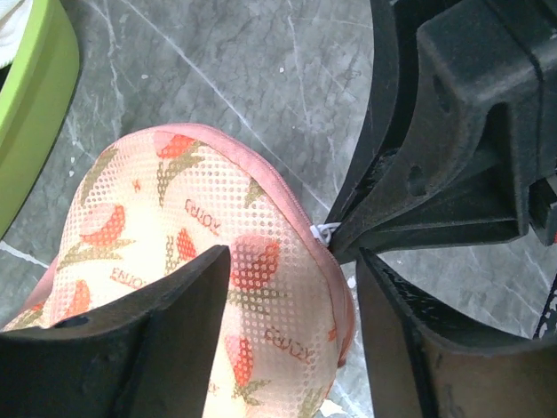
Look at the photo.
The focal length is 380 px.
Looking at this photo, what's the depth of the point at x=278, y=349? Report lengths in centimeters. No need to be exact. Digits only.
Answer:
15
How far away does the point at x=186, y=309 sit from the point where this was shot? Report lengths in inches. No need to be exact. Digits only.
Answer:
4
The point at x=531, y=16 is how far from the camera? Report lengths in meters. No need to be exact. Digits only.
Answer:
0.06
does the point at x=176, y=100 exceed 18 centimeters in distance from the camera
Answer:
yes
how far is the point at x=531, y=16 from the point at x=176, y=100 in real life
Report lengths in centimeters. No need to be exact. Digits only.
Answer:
28
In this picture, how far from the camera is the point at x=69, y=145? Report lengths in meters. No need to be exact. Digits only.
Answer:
0.31
